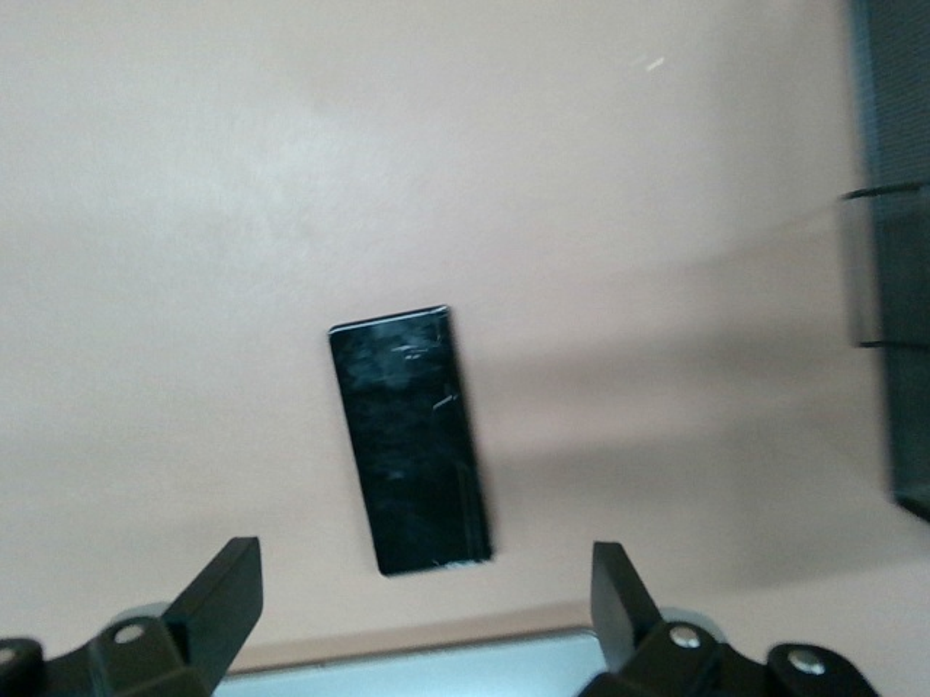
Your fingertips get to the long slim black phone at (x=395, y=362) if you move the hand 0.03 meters to the left, 0.03 meters up and 0.18 meters forward.
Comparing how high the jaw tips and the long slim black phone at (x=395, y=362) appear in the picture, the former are lower.
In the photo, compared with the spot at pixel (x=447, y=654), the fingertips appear higher.
